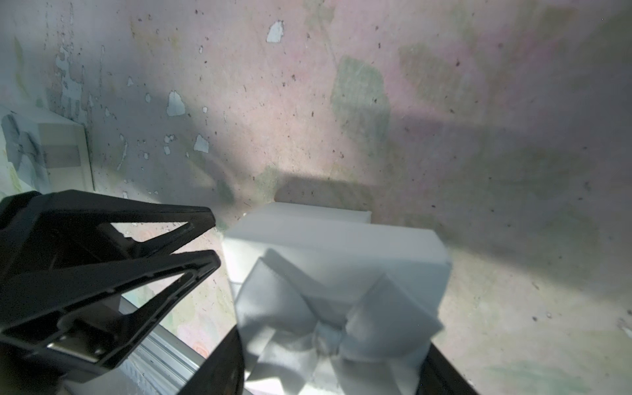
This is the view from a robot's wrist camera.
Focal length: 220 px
gripper has to go right for the bow located at (x=275, y=314)?
nope
In the gripper's frame of reference, is the bow located at (x=275, y=314) up or down from the jaws' axis, and how much? Round it.
1 inch up
